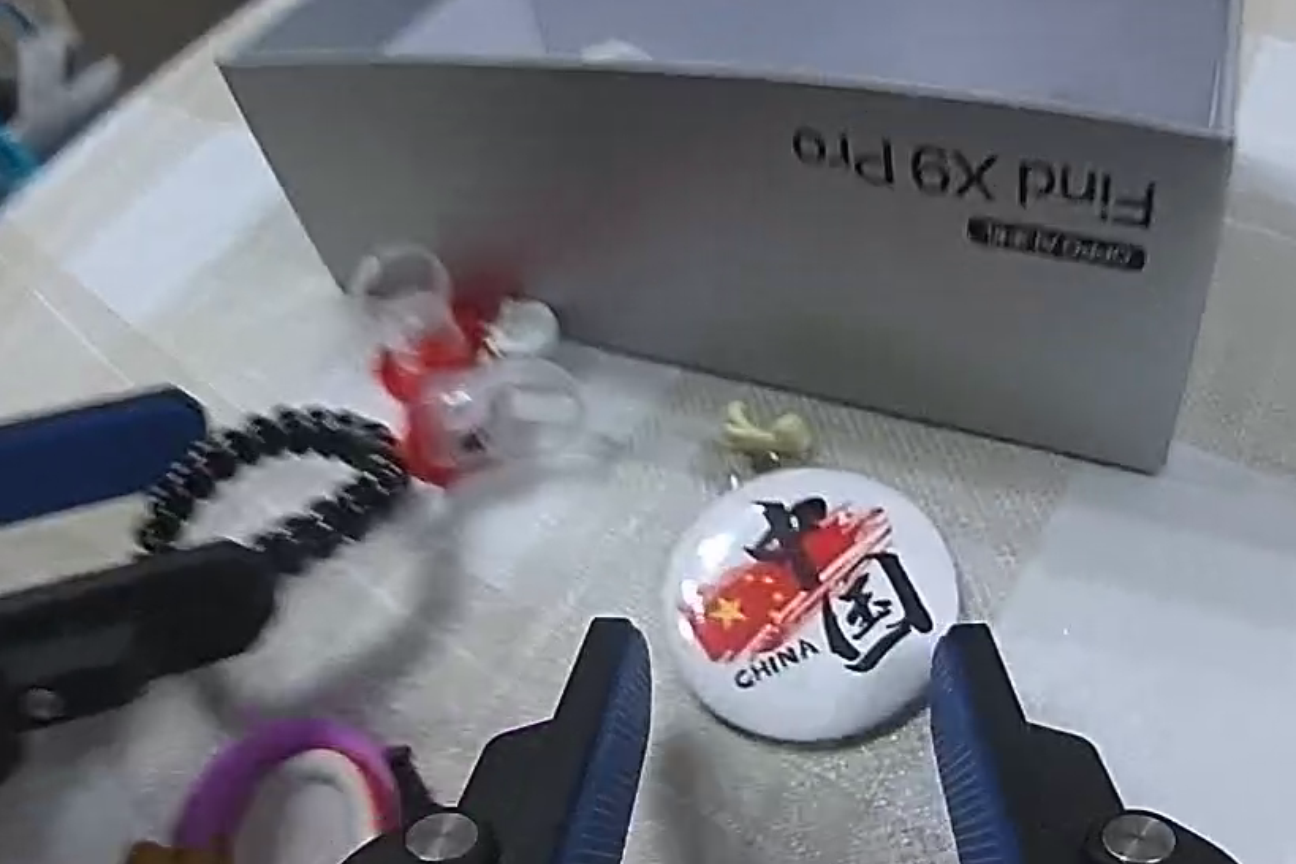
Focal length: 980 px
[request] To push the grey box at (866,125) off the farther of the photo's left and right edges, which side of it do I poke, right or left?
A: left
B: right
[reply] B
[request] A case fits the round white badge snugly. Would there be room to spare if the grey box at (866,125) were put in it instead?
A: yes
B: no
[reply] B
